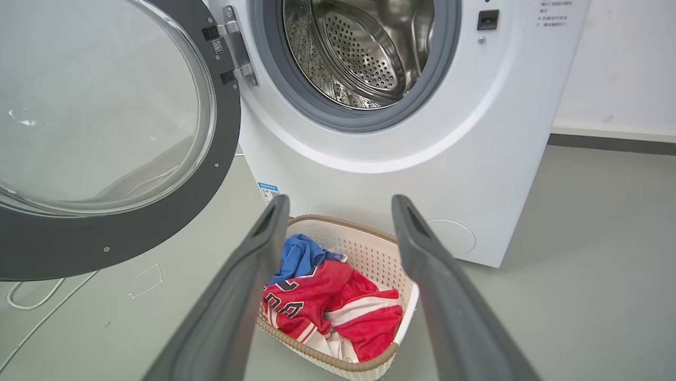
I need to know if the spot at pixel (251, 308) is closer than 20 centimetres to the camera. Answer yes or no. Yes
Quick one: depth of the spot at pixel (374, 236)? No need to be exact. 52 centimetres
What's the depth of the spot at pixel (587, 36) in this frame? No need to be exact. 68 centimetres
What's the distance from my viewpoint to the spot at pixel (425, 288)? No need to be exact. 8 centimetres
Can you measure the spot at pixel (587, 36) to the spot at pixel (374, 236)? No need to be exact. 82 centimetres
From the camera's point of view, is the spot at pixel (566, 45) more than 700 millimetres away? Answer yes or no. No
